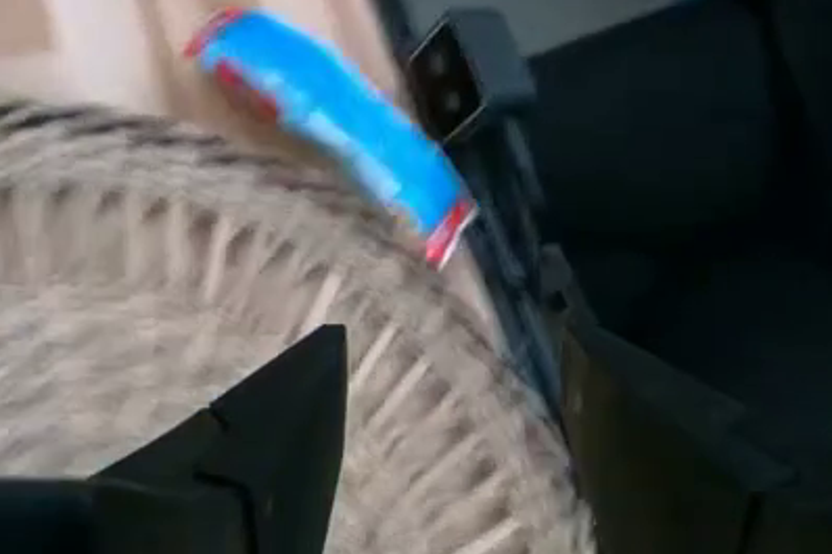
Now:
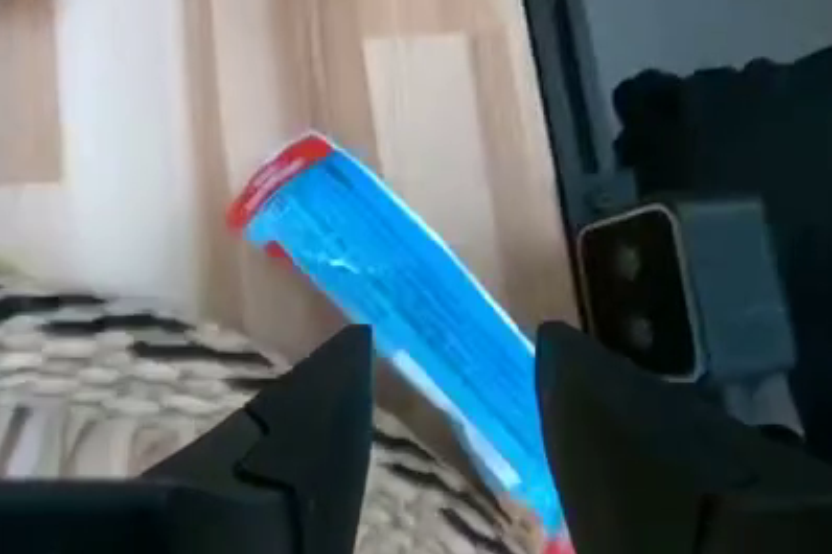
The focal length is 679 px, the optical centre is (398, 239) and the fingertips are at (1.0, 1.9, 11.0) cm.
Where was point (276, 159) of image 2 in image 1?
[210, 21]
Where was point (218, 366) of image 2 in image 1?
[191, 149]
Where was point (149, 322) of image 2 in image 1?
[139, 125]
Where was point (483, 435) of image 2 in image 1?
[372, 159]
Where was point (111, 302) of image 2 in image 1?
[110, 114]
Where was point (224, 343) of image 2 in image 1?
[193, 135]
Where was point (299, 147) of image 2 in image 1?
[226, 9]
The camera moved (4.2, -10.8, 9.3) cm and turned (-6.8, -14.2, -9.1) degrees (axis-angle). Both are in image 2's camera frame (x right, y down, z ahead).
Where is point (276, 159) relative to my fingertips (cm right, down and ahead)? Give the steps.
Match in image 1: (210, 21)
Lens distortion: small
Without the rotation = (210, 21) rotated by (6.8, 14.2, 9.1) degrees = (421, -78)
Disparity in y = -78 − 159 = -237 px
Pixels from centre = -78 − 239 = -317 px
Depth = (focal length × move down − pixels from centre × move ahead) / disparity = (679 × (-10.8) − (-317) × 9.3) / (-237) = (-7333.2 − (-2948.1)) / (-237) = -4385.1 / (-237) = 18.5 cm
Right of the camera = (x − centre x) × depth / focal length = (276 − 398) × 18.5 / 679 = -3.3 cm
Down from the camera = (y − centre y) × depth / focal length = (159 − 239) × 18.5 / 679 = -2.2 cm
From the fingertips = (right, down, depth) − fingertips = (-3.3, -2.2, 18.5) − (1.0, 1.9, 11.0) = (-4.3, -4.1, 7.5) cm
Between the fingers? no
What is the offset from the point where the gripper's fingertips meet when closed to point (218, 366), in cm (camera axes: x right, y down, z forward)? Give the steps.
Match in image 1: (191, 149)
Lens distortion: small
Without the rotation = (191, 149) rotated by (6.8, 14.2, 9.1) degrees = (385, 52)
Disparity in y = 52 − 366 = -314 px
Pixels from centre = 52 − 239 = -187 px
Depth = (focal length × move down − pixels from centre × move ahead) / disparity = (679 × (-10.8) − (-187) × 9.3) / (-314) = (-7333.2 − (-1739.1)) / (-314) = -5594.1 / (-314) = 17.8 cm
Right of the camera = (x − centre x) × depth / focal length = (218 − 398) × 17.8 / 679 = -4.7 cm
Down from the camera = (y − centre y) × depth / focal length = (366 − 239) × 17.8 / 679 = 3.3 cm
From the fingertips = (right, down, depth) − fingertips = (-4.7, 3.3, 17.8) − (1.0, 1.9, 11.0) = (-5.7, 1.4, 6.8) cm
Between the fingers? no
